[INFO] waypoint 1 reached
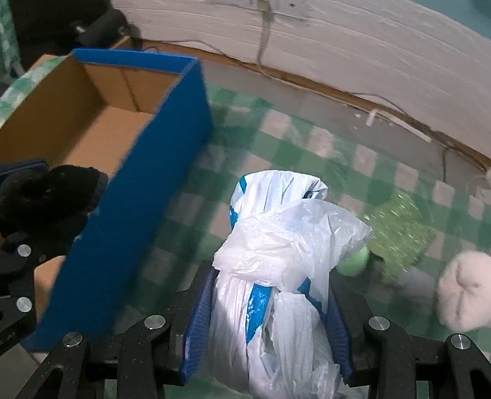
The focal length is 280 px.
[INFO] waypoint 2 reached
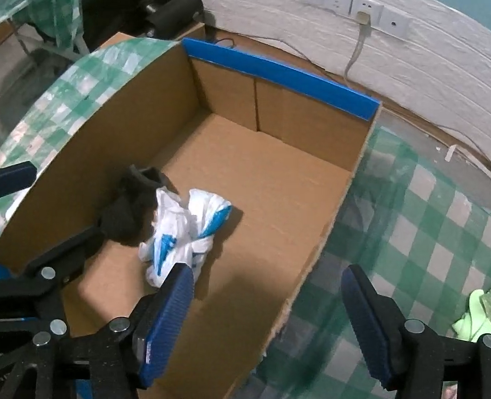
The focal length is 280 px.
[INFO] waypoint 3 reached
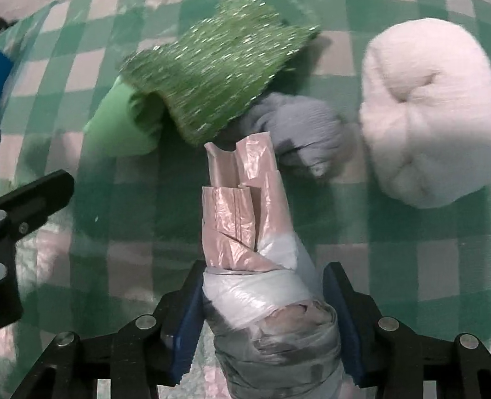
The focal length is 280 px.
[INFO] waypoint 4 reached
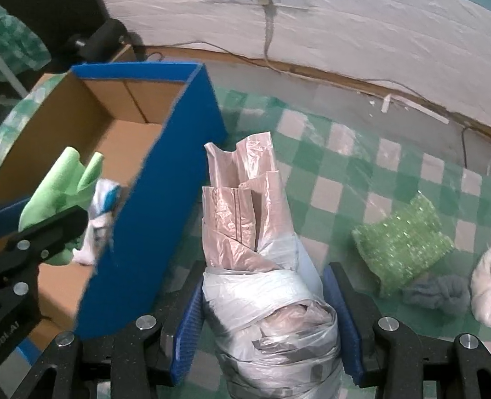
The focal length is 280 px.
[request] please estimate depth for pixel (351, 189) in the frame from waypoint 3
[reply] About 15 cm.
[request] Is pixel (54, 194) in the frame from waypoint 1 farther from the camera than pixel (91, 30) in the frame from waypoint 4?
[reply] No.
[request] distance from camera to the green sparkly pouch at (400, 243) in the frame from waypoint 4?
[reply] About 25 cm.
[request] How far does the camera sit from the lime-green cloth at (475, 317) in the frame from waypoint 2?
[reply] About 20 cm.
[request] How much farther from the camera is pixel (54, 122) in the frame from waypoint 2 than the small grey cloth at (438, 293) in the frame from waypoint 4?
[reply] 17 cm.
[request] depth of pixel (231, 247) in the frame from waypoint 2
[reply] About 28 cm.
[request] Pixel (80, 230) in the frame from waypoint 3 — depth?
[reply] About 16 cm.
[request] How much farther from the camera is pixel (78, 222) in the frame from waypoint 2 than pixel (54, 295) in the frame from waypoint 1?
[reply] 10 cm.
